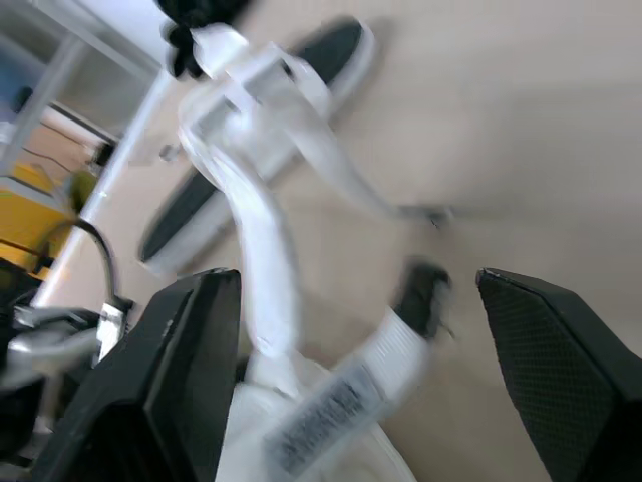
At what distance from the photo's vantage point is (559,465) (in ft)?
0.227

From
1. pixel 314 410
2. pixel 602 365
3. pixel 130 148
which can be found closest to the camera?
pixel 602 365

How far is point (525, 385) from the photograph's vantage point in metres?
0.080

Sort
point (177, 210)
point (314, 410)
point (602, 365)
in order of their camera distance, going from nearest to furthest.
point (602, 365) < point (314, 410) < point (177, 210)

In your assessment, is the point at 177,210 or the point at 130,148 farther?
the point at 130,148

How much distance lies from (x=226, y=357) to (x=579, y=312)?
0.069 meters

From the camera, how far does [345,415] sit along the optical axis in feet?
0.341

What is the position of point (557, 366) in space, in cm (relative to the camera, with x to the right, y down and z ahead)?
(4.2, 2.2, 6.9)

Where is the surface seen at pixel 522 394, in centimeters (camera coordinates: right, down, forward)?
(4.2, 3.1, 8.1)

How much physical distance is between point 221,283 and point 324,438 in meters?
0.051

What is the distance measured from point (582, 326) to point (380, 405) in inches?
2.20

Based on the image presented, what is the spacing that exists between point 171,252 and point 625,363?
324 mm

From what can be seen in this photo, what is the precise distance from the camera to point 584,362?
0.062 meters

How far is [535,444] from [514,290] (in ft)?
0.100

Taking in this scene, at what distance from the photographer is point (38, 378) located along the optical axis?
0.207 m

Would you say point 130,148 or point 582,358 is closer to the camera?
point 582,358

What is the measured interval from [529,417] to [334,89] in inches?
10.08

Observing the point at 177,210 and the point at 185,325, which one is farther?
the point at 177,210

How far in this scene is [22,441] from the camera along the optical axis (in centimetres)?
20.4

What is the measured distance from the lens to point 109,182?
0.737 meters

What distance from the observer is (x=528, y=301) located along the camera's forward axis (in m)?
0.078

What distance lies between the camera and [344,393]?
0.106 metres

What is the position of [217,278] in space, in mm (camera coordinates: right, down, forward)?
(-23, 8, 85)
